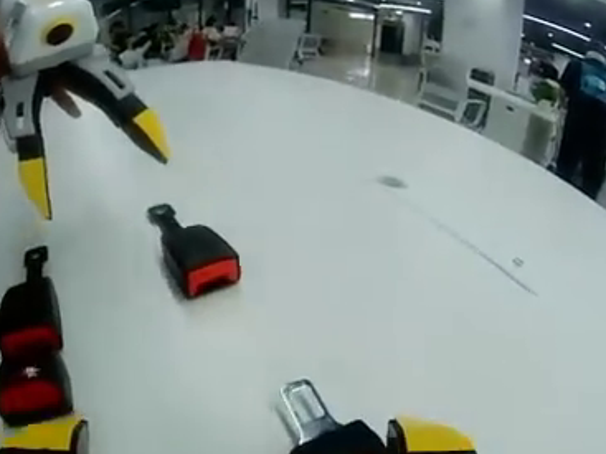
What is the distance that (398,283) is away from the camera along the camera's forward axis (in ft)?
1.031

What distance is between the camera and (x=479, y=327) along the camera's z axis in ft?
0.902

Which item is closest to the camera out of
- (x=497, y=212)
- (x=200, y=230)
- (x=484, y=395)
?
(x=484, y=395)

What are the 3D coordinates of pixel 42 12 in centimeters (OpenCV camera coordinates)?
(-16.5, -16.2, 16.0)

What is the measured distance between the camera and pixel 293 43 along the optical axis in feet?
5.046

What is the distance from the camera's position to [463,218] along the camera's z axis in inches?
17.60

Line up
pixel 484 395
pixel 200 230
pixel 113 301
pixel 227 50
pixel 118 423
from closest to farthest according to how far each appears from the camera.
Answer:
pixel 118 423 → pixel 484 395 → pixel 113 301 → pixel 200 230 → pixel 227 50

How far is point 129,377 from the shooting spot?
7.62 inches

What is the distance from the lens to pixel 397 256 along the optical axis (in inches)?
13.76

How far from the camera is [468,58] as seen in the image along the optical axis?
3.911 m

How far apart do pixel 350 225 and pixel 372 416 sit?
229mm

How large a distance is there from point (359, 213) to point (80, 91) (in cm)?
32.3

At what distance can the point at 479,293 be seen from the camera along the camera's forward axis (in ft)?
1.041

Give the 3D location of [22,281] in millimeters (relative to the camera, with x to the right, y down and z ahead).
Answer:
(-262, 45, 250)

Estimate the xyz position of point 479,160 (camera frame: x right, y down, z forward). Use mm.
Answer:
(401, -155, 708)

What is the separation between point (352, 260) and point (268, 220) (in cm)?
10.4

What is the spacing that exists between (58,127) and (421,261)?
871 millimetres

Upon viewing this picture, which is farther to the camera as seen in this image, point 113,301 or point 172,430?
point 113,301

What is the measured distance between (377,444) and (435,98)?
317.5 cm

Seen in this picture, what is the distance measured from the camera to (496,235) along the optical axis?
0.425 m

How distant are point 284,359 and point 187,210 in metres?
0.226

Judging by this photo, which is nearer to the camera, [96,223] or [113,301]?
[113,301]

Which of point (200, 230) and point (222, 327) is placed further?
point (200, 230)
